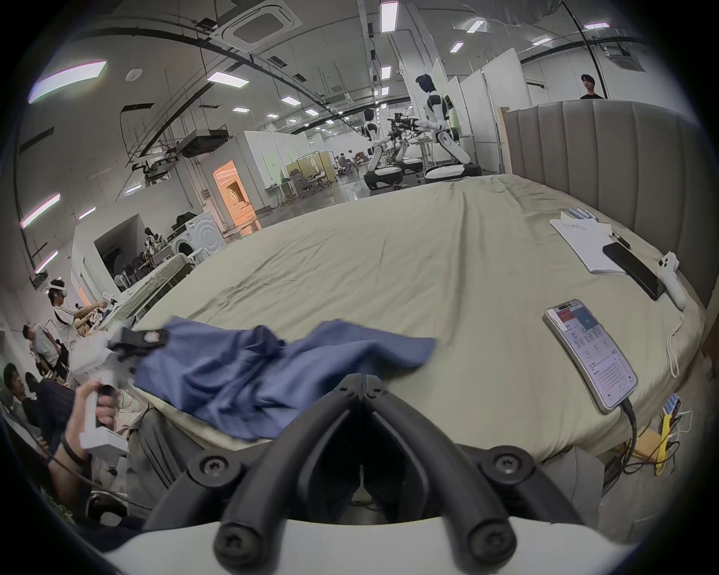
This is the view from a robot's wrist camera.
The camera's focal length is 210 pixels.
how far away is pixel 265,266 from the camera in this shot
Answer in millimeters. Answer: 618 mm.
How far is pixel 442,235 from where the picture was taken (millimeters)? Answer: 453 mm.
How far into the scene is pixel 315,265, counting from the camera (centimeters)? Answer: 51.5 cm.
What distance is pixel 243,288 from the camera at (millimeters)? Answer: 530 mm.
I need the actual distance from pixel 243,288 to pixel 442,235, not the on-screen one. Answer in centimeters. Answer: 52.7 cm.
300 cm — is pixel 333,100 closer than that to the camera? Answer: No.
